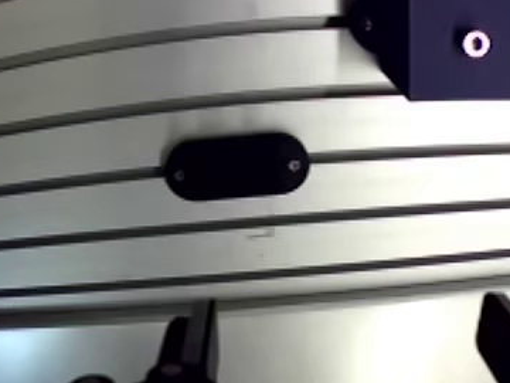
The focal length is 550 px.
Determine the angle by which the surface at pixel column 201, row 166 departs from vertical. 75 degrees.
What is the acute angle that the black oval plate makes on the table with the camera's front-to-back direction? 89 degrees.
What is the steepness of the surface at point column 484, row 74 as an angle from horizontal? 2 degrees.
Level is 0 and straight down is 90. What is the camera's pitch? 65 degrees.
